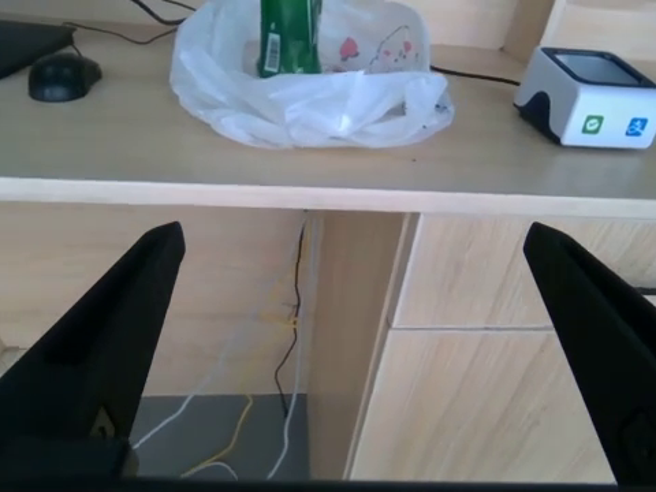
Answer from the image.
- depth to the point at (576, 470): 60.7 cm.
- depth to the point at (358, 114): 29.8 cm.
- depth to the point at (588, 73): 42.6 cm.
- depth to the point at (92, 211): 81.4 cm.
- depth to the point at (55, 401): 6.9 cm.
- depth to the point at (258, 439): 107.2 cm.
